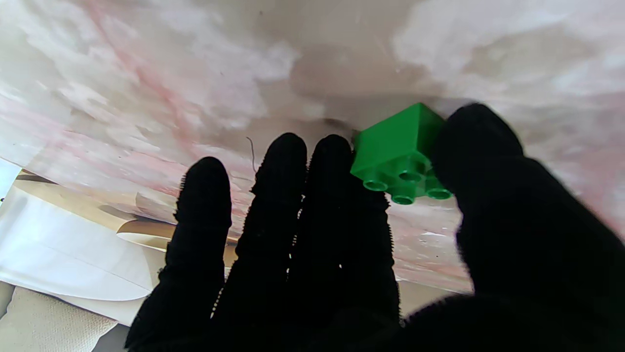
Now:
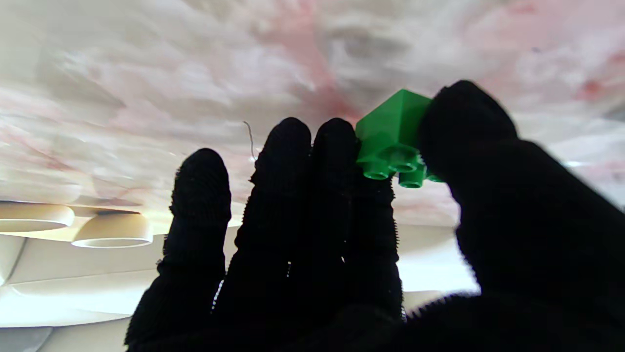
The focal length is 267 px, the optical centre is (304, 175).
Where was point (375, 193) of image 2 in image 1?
on the gripper
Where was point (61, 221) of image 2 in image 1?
hidden
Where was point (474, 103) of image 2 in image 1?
on the gripper
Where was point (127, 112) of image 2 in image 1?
hidden
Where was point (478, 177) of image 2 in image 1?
on the gripper
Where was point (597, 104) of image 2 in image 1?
out of view
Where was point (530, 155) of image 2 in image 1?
on the gripper
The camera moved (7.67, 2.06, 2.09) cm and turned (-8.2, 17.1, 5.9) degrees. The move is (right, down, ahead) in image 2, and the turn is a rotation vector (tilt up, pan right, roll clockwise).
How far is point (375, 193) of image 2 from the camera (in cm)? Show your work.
In image 1: it moves with the camera, so can't triangulate
Estimated depth ~ 11.6 cm
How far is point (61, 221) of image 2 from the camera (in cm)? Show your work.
In image 1: hidden, so can't triangulate
Estimated depth ~ 43.0 cm
